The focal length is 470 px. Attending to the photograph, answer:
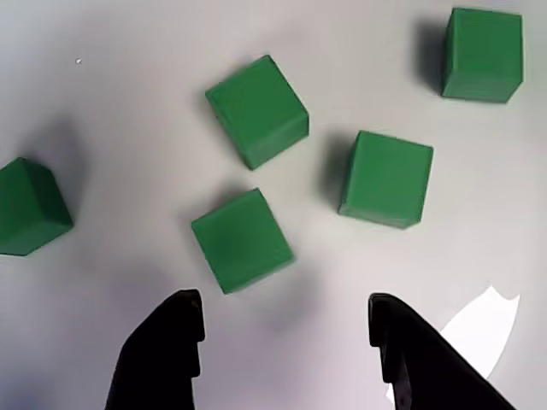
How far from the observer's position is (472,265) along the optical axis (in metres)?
0.139

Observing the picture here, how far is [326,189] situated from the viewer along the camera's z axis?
0.461 feet

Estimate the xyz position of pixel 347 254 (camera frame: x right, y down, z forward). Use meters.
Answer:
(0.012, 0.016, 0.139)

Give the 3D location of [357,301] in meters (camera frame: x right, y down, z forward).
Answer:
(0.015, 0.029, 0.137)

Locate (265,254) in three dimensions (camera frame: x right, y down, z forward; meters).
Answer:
(-0.011, 0.013, 0.120)

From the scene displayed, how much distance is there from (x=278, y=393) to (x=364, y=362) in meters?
0.028

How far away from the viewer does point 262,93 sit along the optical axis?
12.1 centimetres

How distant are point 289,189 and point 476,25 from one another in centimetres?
7.6

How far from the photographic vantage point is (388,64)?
146mm

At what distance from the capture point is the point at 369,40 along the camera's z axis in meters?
0.148

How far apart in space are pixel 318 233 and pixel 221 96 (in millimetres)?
49

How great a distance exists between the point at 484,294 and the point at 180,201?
0.099 metres

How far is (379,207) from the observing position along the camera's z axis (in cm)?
12.1

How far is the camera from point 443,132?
0.144 m

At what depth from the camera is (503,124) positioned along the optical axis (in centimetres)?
14.4

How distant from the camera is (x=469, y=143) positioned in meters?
0.143

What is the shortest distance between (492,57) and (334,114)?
5.3cm

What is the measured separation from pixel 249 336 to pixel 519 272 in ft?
0.289
